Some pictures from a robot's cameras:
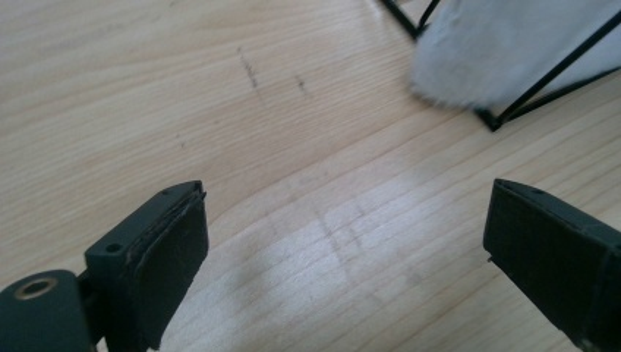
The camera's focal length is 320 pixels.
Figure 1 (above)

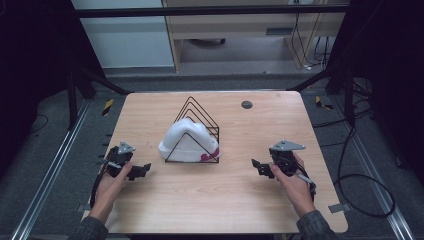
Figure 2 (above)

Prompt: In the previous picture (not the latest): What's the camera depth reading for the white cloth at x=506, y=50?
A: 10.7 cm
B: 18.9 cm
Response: A: 10.7 cm

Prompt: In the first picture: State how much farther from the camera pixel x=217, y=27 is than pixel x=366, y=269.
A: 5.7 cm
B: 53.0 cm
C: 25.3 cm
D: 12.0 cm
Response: A: 5.7 cm

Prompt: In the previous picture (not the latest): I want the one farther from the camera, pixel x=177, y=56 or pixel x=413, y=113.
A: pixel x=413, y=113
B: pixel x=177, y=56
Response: B: pixel x=177, y=56

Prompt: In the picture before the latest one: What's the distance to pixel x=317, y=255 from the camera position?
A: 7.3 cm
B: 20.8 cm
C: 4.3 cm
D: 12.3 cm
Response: D: 12.3 cm

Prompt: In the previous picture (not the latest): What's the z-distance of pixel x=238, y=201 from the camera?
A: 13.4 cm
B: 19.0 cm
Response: A: 13.4 cm

